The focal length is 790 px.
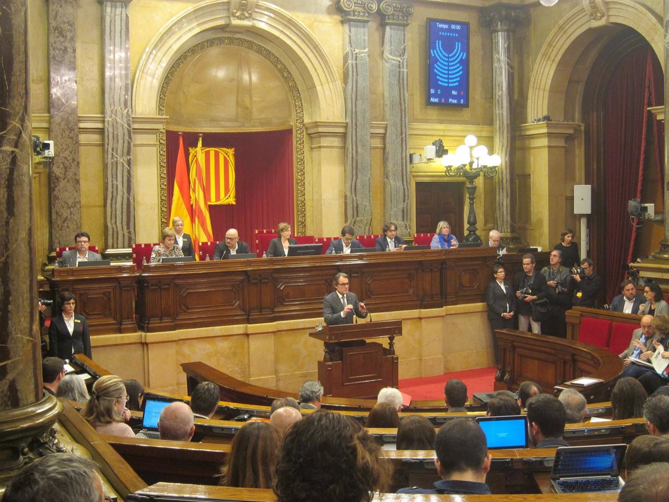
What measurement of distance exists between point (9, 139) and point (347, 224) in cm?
942

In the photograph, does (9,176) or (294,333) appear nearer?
(9,176)

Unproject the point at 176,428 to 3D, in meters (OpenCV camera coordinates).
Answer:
(-0.76, 0.85, 3.81)

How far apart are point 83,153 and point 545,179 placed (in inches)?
282

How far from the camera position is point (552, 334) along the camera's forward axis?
10.2 meters

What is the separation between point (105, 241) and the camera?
10422 millimetres

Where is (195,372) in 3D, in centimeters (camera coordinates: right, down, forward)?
(-125, 108, 705)

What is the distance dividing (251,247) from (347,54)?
336 cm

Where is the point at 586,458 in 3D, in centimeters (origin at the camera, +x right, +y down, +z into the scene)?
(102, 84, 320)

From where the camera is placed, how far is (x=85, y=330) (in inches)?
291

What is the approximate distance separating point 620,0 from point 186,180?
681cm

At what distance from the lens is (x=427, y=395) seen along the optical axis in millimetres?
8820

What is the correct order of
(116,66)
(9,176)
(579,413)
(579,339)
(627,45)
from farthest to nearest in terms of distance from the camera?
(627,45) > (116,66) > (579,339) > (579,413) > (9,176)

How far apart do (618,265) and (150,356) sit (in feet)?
25.5

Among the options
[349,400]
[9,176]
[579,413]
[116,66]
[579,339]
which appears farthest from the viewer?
[116,66]

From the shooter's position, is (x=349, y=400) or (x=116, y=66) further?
(x=116, y=66)

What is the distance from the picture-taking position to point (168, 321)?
836 cm

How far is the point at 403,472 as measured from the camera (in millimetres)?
3318

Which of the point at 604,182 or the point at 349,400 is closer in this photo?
the point at 349,400

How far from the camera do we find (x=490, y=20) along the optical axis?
42.8ft

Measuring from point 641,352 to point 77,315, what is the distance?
5.23 m

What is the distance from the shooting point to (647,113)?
468 inches

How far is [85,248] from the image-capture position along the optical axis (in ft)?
28.1
